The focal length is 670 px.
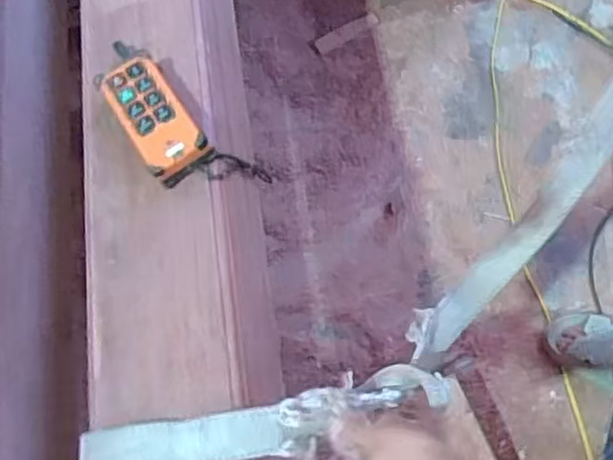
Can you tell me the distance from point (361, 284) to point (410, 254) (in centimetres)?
12.3

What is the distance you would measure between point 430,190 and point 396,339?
339 millimetres

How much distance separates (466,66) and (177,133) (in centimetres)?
96.1

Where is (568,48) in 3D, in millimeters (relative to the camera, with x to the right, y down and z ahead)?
(646, -447, 1530)

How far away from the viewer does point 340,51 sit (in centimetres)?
164.2

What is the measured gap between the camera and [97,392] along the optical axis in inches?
30.59

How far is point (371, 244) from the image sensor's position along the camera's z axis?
148.1 cm

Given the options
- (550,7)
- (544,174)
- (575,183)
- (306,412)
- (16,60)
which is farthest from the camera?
(550,7)

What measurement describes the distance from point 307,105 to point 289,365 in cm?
60.7

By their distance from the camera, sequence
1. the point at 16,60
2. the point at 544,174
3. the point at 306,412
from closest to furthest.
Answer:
the point at 306,412 → the point at 16,60 → the point at 544,174

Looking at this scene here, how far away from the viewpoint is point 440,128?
152.2 centimetres

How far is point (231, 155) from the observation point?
34.18 inches

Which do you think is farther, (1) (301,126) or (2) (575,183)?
(1) (301,126)

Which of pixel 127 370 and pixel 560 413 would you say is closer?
pixel 127 370

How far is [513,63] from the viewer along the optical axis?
5.070 feet

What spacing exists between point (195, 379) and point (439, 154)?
887mm

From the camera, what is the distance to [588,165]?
2.595ft

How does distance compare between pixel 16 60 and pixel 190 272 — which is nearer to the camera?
pixel 190 272

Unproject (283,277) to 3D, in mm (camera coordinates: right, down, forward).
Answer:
(-42, 98, 1494)

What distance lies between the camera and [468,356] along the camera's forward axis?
136.4 cm

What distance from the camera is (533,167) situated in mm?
1448

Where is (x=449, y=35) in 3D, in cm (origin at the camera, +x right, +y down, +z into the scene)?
(36.0, -49.1, 160.0)

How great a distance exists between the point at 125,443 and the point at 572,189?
584 mm
